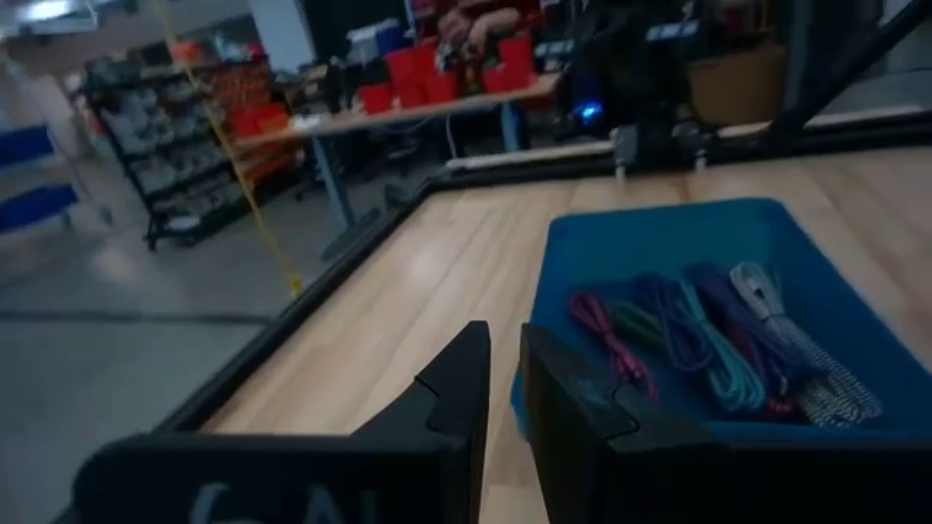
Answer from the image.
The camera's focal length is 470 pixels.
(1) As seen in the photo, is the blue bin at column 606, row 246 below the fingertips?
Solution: no
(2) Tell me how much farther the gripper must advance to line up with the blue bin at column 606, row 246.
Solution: 30.2 cm
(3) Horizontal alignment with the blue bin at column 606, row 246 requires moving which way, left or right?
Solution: right
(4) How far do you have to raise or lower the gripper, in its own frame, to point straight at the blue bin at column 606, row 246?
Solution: down 7.1 cm
